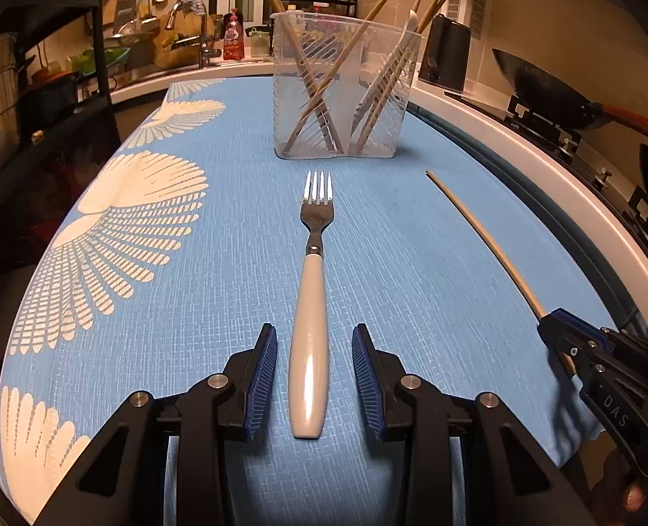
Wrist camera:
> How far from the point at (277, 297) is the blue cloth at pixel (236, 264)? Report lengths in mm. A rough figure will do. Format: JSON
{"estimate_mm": 36}
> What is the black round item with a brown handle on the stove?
A frying pan or wok
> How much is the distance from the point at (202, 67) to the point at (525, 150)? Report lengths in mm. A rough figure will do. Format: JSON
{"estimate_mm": 1268}
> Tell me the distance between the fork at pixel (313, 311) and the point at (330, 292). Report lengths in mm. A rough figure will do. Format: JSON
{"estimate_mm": 24}
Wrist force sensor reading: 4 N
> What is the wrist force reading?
4 N
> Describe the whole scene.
A kitchen is seen past the two open jaws of a black gripper, with a fork lying on a blue surface with cream patterns. A thin wooden stick lies to the right, and a clear holder with utensils stands behind. A sink is in the background and a gas stove with a pan is on the right.
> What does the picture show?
A black gripper points at a fork on a blue patterned surface in a kitchen, with a clear utensil holder behind it.
